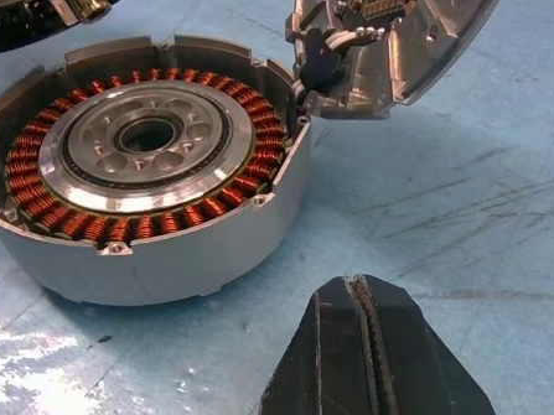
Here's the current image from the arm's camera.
### Can you tell if the housing at (141, 180) is more than 6.2 cm away from the camera? Answer in JSON.
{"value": true}

### How far would I have to move to get from the point at (192, 114) to the housing at (141, 180) in a straight line? Report lengths in cm. Answer in JSON.
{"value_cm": 3.0}

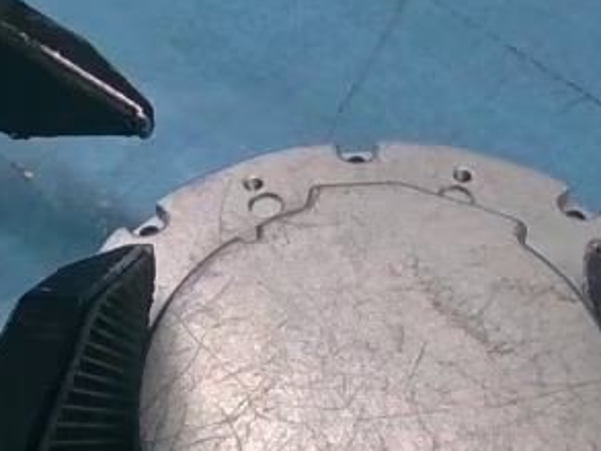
### Can you tell if the point at (435, 326) is more than 20 cm away from the camera? Answer in JSON.
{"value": false}

### How far would I have to move to get from the lid at (378, 404) to the point at (362, 400) in a straight line? Report lengths in cm. Answer in JSON.
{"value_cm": 0.2}

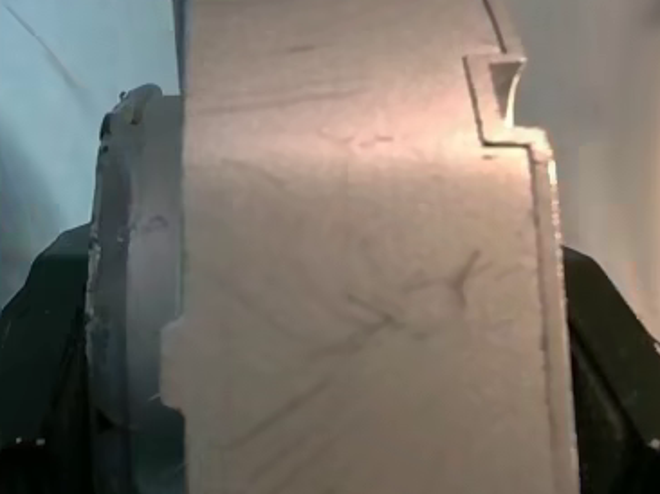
### Can you tell if the housing at (357, 283) is more than 3.3 cm away from the camera? Answer in JSON.
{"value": true}

### How far would I have to move to get from the lid at (128, 339) to the housing at (357, 283) in a straight line? Report lengths in cm. Answer in JSON.
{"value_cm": 2.3}

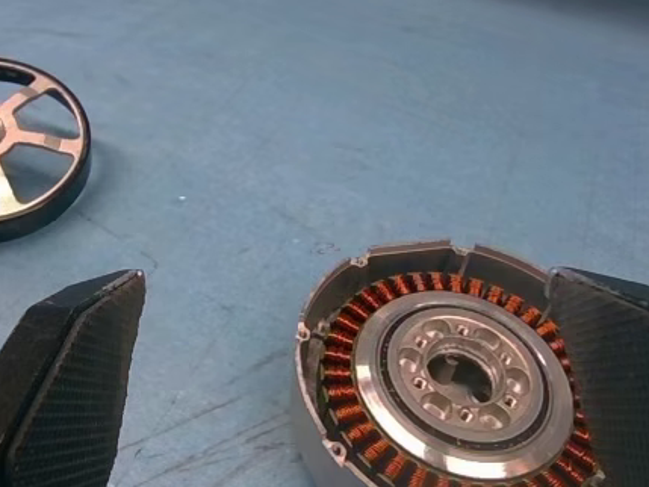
### Can you tell if the point at (333, 155) is more than 10 cm away from the camera? Answer in JSON.
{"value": true}

### How far would I have to move to get from the point at (554, 29) to the point at (478, 221) in a straight line? Report lengths in cm. Answer in JSON.
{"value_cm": 21.3}

